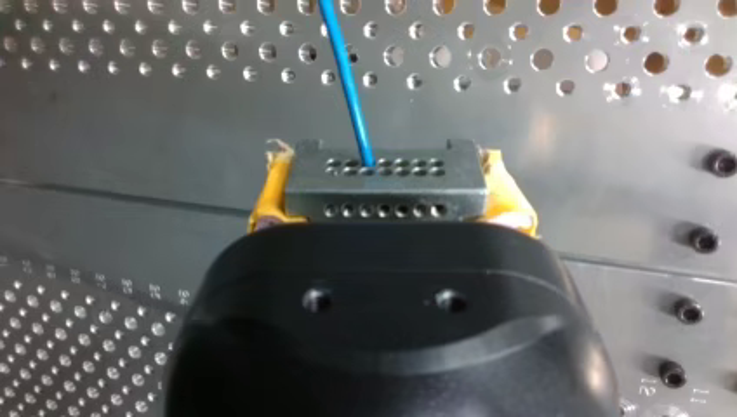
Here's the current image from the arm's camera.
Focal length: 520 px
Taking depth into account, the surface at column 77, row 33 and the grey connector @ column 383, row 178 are 22.9 cm apart.
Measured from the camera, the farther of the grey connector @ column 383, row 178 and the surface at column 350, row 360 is the grey connector @ column 383, row 178.
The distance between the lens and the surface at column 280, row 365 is 7.0 cm.
